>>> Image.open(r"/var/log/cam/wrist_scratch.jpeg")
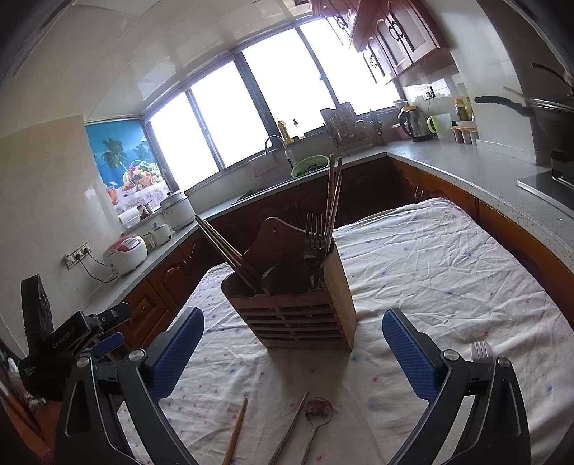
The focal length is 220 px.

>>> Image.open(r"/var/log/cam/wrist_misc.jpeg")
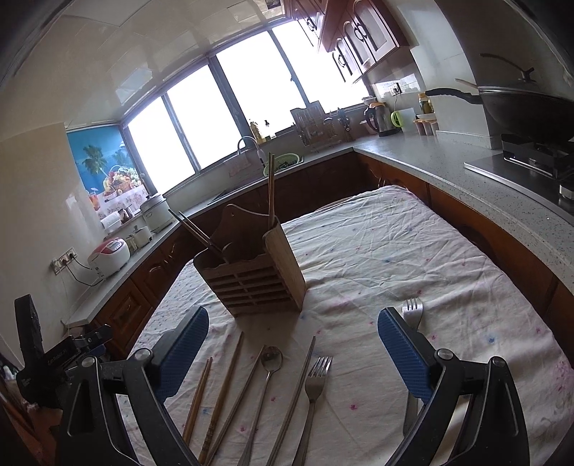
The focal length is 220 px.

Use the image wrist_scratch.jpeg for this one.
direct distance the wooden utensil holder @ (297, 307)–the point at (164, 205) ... 1821 millimeters.
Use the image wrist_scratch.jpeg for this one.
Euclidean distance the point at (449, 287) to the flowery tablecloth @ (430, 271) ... 53 millimeters.
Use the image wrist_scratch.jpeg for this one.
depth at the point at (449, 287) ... 272 millimeters.
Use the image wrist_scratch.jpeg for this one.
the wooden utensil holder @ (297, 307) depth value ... 255 millimeters.
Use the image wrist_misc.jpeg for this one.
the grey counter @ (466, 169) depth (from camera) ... 404 millimeters.
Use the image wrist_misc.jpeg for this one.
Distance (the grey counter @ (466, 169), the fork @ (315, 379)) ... 570 millimeters.
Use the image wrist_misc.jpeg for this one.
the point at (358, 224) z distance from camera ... 515 millimeters.
